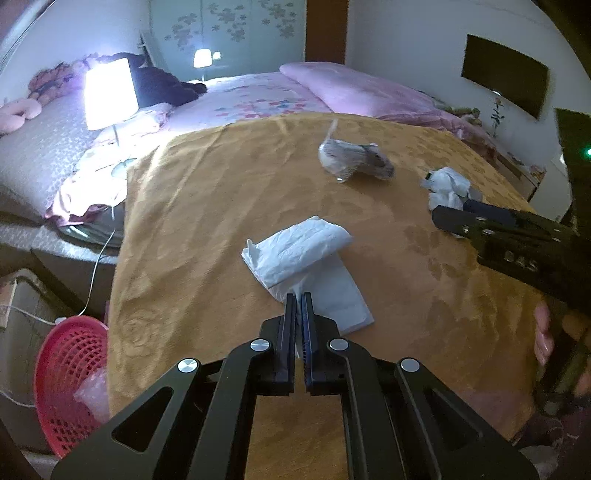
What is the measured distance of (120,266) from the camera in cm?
14.3

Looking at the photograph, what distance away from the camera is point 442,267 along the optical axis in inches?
6.15

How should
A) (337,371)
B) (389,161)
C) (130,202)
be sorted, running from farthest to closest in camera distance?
(130,202) > (389,161) > (337,371)

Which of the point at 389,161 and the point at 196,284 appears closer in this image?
the point at 196,284

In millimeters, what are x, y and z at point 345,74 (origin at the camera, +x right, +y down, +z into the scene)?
(291, -998, 1033)

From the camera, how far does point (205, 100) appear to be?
3.359ft

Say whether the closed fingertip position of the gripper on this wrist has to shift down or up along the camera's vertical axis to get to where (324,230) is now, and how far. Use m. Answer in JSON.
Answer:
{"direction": "up", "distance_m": 0.045}

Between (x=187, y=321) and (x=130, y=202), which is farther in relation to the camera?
(x=130, y=202)

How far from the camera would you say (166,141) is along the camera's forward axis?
11.13 inches

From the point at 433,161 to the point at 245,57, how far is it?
343.0cm

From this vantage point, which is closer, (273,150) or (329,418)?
(329,418)

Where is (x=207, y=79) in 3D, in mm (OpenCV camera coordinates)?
(-1263, -2378, 2456)

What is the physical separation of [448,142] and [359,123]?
202mm

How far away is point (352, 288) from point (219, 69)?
3583 mm

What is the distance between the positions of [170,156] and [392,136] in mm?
334

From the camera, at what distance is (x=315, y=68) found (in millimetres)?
1157

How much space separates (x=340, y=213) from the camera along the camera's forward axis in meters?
0.188

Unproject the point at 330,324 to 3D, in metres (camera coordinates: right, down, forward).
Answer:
(0.015, 0.035, 0.097)

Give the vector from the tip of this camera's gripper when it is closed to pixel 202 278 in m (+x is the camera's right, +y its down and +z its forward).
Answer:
(-0.061, -0.013, 0.011)

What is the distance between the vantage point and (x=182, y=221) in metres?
0.174

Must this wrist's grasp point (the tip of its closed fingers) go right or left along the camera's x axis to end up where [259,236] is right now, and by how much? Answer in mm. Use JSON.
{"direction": "left", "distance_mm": 26}

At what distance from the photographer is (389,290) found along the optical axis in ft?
0.468

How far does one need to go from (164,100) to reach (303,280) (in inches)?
54.23

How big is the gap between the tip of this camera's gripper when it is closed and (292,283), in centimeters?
1.3

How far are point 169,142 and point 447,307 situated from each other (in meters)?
0.385

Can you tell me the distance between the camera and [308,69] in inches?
44.86

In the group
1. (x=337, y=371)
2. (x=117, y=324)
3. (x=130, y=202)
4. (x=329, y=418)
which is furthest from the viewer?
(x=130, y=202)
